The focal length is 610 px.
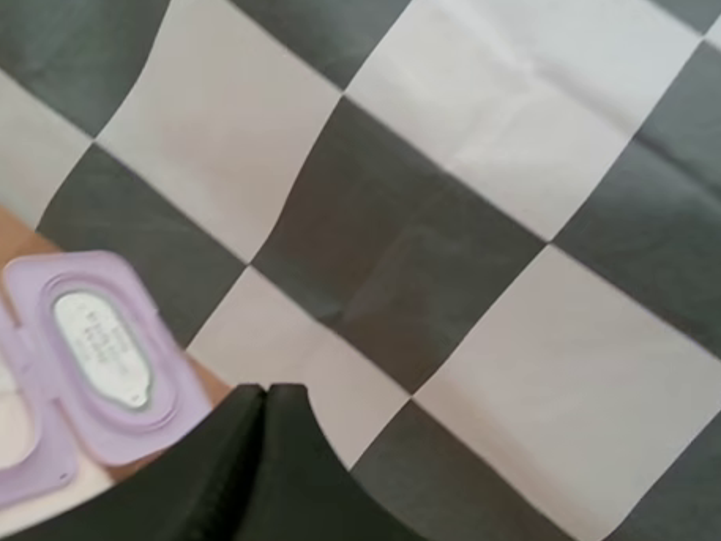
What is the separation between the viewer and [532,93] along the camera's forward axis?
0.367m

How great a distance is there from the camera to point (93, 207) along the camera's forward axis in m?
0.468

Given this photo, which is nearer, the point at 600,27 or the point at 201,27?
the point at 600,27

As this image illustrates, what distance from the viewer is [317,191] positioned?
0.414 meters

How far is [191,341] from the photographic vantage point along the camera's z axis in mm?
473

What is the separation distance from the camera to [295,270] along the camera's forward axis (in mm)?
448

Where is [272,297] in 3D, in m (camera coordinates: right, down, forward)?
(-0.066, 0.020, 0.458)

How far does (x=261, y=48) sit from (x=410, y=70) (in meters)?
0.104

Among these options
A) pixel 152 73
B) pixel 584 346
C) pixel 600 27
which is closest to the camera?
pixel 600 27

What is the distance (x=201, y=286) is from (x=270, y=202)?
0.089 meters

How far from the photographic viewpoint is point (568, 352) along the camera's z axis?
1.316 ft

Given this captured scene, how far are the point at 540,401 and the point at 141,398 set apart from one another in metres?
0.260

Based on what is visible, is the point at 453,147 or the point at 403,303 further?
the point at 403,303

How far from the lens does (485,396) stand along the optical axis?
42.4 cm

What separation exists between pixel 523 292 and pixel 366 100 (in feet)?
0.514

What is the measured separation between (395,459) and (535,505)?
103 mm

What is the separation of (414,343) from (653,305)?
6.07 inches

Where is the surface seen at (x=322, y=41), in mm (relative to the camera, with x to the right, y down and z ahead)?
(-24, -145, 379)

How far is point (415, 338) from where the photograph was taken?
427mm

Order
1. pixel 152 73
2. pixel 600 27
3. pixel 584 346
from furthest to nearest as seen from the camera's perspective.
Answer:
pixel 152 73 → pixel 584 346 → pixel 600 27

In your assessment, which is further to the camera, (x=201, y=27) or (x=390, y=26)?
(x=201, y=27)

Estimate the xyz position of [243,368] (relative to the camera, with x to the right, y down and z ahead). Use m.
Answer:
(-0.090, 0.075, 0.471)

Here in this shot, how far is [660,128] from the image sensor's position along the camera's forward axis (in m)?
0.361
